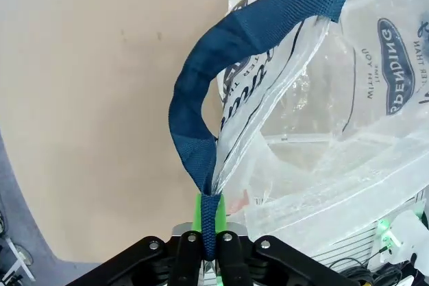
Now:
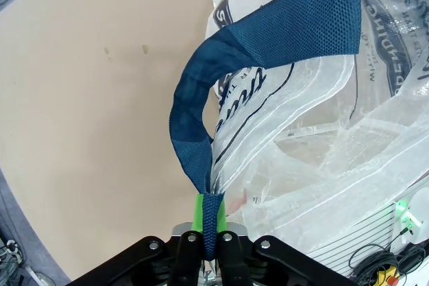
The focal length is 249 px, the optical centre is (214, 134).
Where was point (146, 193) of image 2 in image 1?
[139, 172]
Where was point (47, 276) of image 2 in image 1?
[26, 249]
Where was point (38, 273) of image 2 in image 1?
[17, 245]
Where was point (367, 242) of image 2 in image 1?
[345, 255]
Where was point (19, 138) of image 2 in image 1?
[24, 104]
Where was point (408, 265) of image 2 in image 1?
[384, 284]
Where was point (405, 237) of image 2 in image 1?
[383, 256]
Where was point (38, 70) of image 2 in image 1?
[53, 41]
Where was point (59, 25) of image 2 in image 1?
[80, 1]
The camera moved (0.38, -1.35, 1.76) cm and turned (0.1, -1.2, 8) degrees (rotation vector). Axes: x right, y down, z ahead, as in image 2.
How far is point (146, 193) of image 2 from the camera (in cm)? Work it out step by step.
Same point in image 1: (139, 172)
Lens distortion: small
With the camera's turn undone = (139, 172) rotated by (-0.1, 1.2, -8) degrees = (151, 182)
Shift in y = 182 − 193 = -11 px
Pixels from centre = 182 − 134 = 48 px
Depth = (focal length × move down − pixels from centre × move ahead) ÷ shift = (249 × (-1.35) − 48 × 1.76) ÷ (-11) = (-336.15 − 84.48) ÷ (-11) = -420.63 ÷ (-11) = 38.2 cm
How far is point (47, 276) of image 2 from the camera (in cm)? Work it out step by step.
Same point in image 1: (26, 249)
Lens distortion: too large to triangulate
Depth by eye ≈ 147.6 cm
